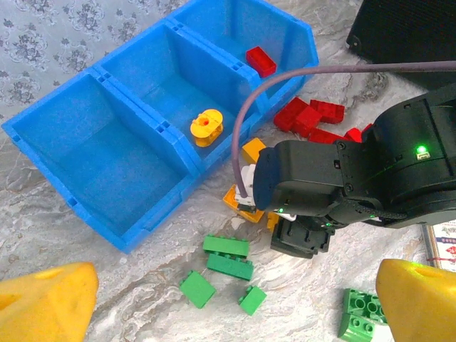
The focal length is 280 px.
With the gripper held still, would the green lego near (x=197, y=288) need to move right to line up with it?
Yep
Would the gripper fingertips be able to reach the small green brick near (x=238, y=267) by moving at most 0.1 m in a straight line?
Nope
If the gripper travels 0.1 m the way it's pointing, do its fingertips stop short of the point level with the green lego near (x=197, y=288)?
Yep
